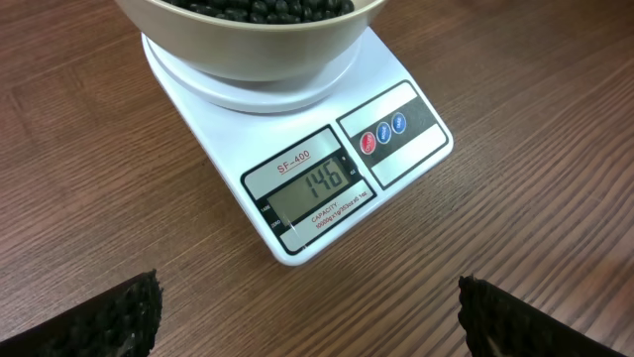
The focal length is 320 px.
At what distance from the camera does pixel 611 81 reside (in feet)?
1.031

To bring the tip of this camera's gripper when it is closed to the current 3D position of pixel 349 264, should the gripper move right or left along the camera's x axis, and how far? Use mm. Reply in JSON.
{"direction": "right", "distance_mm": 21}

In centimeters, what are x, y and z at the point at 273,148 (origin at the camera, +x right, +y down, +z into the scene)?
(-2.7, -1.9, 19.6)

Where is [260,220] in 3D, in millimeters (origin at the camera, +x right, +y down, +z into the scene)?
(-34, 24, 184)

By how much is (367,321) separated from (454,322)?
0.197ft

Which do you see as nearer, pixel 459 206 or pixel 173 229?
pixel 173 229

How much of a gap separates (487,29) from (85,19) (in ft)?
1.104

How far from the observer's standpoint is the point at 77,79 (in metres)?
0.211

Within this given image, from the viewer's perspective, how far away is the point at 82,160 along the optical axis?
0.195m

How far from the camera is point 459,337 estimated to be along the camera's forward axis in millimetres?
207

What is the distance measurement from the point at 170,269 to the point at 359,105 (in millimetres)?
156

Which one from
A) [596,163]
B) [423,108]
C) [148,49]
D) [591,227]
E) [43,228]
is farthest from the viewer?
[596,163]

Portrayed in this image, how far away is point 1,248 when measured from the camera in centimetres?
17.3

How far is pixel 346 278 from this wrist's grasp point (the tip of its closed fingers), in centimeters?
11.4

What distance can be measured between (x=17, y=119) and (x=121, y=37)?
0.084 metres

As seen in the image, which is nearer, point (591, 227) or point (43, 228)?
point (43, 228)

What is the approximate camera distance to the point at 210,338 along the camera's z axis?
0.179 metres

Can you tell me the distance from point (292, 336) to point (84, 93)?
20.4cm

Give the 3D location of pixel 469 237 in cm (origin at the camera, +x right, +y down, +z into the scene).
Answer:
(10.8, 4.2, 23.0)

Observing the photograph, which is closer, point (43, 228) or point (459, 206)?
point (43, 228)

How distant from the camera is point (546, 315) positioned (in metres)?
0.070

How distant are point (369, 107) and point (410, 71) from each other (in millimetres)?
75

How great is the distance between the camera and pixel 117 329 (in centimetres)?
7.6

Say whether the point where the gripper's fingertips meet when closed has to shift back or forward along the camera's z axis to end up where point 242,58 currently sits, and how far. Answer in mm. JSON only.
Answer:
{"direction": "forward", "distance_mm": 49}

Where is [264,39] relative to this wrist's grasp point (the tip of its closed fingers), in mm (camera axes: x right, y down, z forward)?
(-21, -90, 34)

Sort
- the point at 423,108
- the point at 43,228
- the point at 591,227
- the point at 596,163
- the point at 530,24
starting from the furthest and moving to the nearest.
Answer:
1. the point at 530,24
2. the point at 596,163
3. the point at 591,227
4. the point at 423,108
5. the point at 43,228

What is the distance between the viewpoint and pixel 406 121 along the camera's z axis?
225 millimetres
